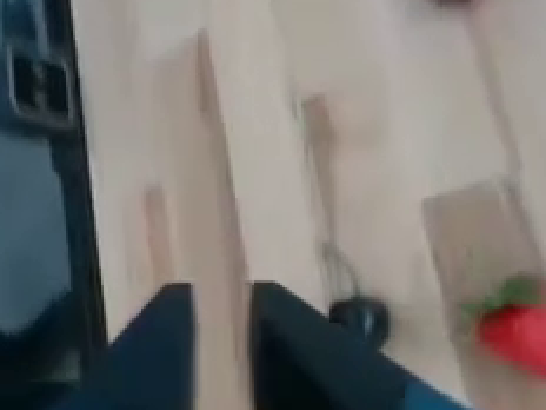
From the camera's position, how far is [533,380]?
0.301 metres

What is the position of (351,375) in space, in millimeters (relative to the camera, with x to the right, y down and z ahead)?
(7, 17, 77)

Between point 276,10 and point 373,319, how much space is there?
0.159 meters

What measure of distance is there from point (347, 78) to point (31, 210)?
128.1 cm

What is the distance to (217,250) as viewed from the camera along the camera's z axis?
0.377m

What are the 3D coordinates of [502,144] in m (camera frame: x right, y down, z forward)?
(0.089, -0.024, 0.319)

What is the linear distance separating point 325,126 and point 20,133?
169 mm

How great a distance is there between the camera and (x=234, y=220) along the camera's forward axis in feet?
1.231

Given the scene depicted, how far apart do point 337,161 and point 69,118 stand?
6.59 inches

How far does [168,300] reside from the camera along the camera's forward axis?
3.83 inches

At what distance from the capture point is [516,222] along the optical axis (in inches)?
12.25

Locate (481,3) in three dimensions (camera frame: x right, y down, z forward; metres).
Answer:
(0.084, -0.084, 0.330)

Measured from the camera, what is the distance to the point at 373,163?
34.4 centimetres

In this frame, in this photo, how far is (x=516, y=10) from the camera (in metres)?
0.323

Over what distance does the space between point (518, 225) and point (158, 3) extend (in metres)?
0.227

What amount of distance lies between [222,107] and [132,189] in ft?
0.227

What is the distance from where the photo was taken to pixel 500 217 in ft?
1.034

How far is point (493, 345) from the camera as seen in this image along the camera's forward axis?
0.300 metres
